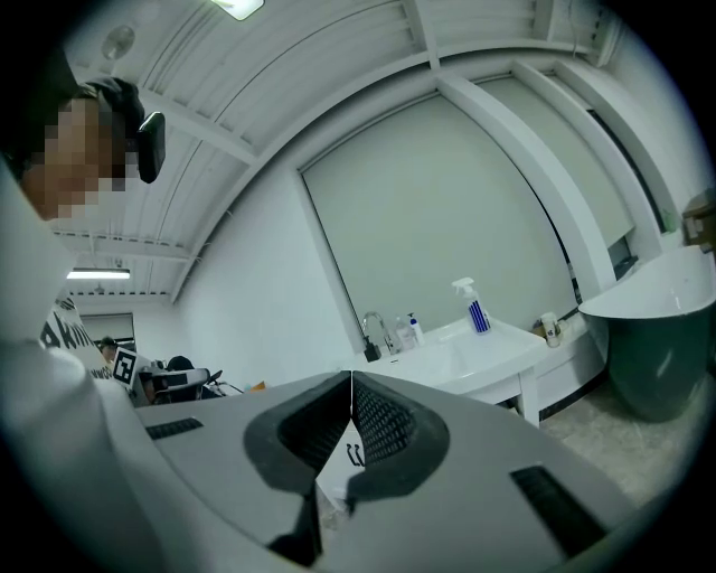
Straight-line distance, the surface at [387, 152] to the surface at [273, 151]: 103 centimetres.
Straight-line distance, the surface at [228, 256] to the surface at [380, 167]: 179 centimetres.
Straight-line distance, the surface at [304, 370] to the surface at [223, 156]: 211 centimetres.
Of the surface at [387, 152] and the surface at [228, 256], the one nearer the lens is the surface at [387, 152].
